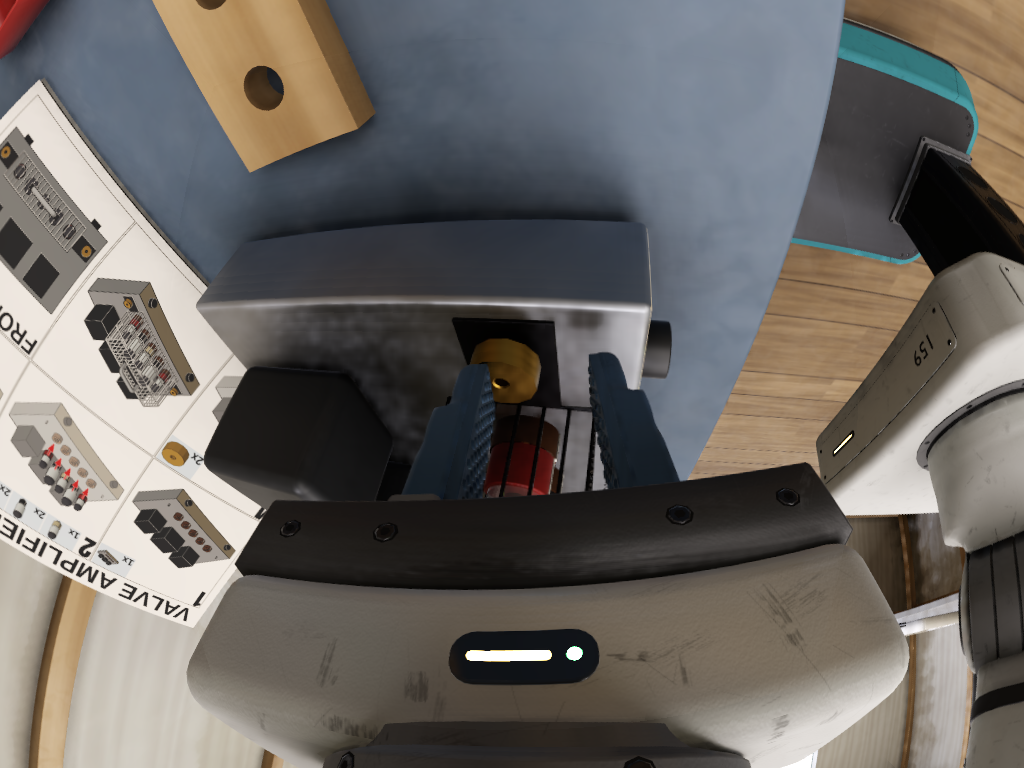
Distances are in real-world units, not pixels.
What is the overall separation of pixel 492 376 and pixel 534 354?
1.8cm

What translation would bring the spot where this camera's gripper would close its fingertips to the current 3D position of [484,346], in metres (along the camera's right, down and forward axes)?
(-0.021, -0.013, 0.002)

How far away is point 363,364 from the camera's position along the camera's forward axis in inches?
8.28

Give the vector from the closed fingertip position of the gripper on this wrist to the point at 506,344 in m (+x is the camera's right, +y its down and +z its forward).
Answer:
(-0.013, -0.014, -0.001)

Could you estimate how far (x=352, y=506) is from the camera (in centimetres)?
7.9

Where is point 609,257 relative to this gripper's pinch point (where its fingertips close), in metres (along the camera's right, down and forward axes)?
(0.028, -0.049, 0.001)

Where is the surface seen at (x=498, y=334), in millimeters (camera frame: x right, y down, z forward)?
(-5, -19, 171)

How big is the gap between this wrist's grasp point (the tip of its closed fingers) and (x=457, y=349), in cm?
4.3

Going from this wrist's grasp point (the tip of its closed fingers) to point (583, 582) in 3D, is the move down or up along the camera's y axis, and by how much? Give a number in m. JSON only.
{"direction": "down", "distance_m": 0.030}

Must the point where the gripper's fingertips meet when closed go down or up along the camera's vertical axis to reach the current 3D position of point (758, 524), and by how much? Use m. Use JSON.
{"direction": "down", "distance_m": 0.024}

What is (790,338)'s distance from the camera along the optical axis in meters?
1.189

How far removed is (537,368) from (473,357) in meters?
0.025

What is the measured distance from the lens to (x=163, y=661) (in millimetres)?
442

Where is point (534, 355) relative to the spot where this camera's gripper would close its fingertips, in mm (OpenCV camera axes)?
(-2, -10, 4)

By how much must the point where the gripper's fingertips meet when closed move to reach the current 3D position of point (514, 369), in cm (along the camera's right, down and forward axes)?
(-1.0, -0.5, -0.3)

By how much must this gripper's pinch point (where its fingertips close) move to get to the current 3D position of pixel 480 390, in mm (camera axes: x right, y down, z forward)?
(-21, 3, -21)

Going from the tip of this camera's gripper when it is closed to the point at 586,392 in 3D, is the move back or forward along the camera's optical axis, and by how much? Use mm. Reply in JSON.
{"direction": "forward", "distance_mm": 32}

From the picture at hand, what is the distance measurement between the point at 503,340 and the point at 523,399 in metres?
0.027

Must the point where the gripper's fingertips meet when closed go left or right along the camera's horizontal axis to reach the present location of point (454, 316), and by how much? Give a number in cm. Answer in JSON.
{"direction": "left", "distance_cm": 3.3}

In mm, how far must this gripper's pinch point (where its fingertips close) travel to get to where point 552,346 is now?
16
